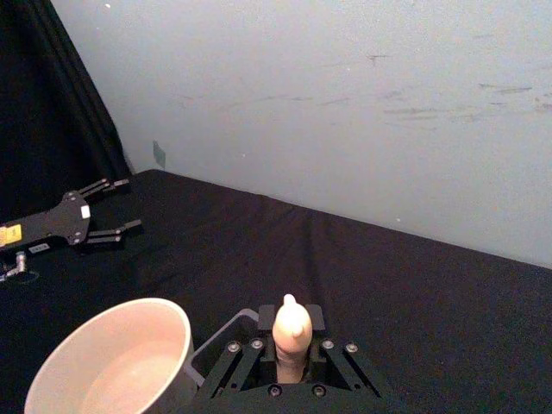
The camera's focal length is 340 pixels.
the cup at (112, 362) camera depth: 32.6 cm
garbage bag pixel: can't see any garbage bag
